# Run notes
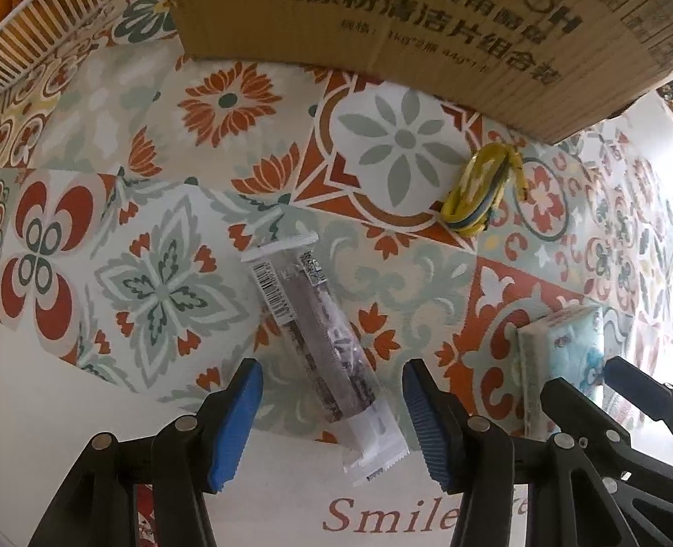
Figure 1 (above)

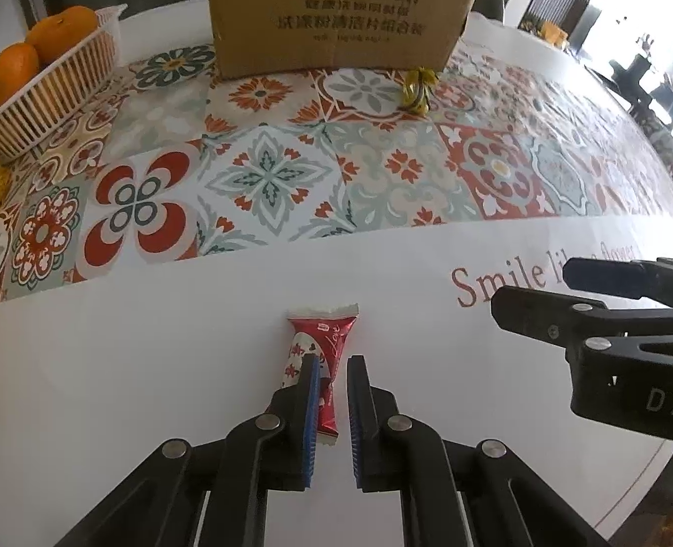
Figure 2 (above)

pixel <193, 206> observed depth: 171 mm
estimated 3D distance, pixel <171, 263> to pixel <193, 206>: 39 mm
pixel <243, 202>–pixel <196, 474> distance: 152 mm
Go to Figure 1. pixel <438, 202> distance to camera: 141 mm
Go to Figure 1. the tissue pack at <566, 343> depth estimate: 113 mm
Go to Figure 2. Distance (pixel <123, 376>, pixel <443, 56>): 381 mm
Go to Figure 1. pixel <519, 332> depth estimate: 138 mm
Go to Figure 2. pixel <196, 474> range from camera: 59 mm
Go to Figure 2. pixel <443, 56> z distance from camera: 248 mm
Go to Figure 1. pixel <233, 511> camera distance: 113 mm
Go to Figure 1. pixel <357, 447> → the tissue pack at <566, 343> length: 109 mm
